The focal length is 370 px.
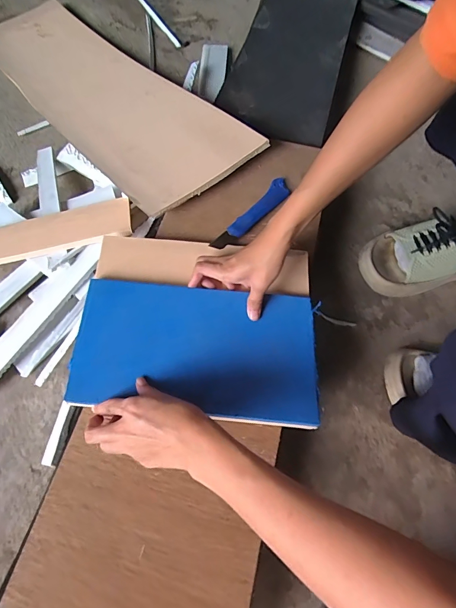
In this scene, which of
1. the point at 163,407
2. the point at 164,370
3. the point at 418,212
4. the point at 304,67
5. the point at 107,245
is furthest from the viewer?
the point at 304,67

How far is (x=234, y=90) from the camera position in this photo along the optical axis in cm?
69.3

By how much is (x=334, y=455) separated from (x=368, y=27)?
942 mm

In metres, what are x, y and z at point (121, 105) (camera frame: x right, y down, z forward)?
(-0.192, -0.357, 0.620)

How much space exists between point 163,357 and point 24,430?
0.22m

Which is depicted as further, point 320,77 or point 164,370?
point 320,77

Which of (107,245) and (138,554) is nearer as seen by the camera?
(138,554)

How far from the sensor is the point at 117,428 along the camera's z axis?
0.36 meters

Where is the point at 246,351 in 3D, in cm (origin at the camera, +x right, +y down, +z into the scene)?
(2.1, 5.5, 45.6)

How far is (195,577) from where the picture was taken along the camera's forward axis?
385mm

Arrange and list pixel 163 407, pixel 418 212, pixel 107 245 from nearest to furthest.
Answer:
pixel 163 407 → pixel 107 245 → pixel 418 212

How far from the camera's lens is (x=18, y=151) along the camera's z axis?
0.66 m

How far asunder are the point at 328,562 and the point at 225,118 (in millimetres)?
571

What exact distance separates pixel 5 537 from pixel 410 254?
638mm

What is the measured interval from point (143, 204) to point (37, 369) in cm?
27.2

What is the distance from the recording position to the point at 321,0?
2.689ft

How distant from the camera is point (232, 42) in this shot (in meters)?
0.86

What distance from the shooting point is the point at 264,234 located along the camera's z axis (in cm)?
41.4

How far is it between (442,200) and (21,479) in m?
0.78

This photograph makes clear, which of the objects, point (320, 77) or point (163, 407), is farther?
point (320, 77)

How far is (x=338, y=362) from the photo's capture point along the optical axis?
552 millimetres

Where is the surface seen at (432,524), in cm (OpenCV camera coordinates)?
(23.5, 25.4, 47.8)

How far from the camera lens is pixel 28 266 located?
53.0 centimetres
